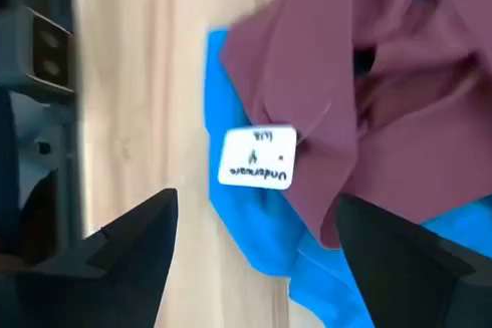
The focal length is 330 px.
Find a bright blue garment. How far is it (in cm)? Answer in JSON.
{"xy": [257, 238], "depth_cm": 20.1}
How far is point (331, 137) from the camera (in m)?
0.160
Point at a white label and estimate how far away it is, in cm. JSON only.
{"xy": [257, 156], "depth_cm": 18.1}
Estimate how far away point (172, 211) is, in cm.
9.5
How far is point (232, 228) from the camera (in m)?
0.203
